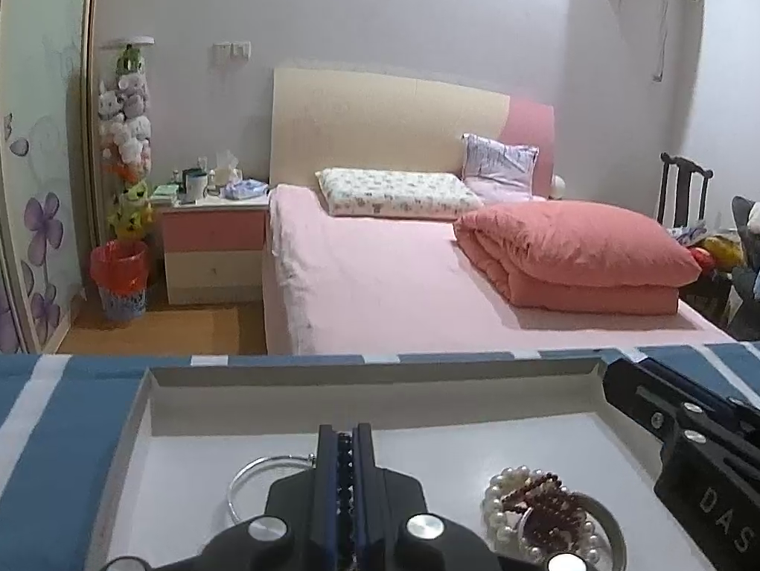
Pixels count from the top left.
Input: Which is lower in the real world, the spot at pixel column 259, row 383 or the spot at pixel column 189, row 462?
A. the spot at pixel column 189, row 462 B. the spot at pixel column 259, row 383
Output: A. the spot at pixel column 189, row 462
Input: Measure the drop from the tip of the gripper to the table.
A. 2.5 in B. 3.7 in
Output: B. 3.7 in
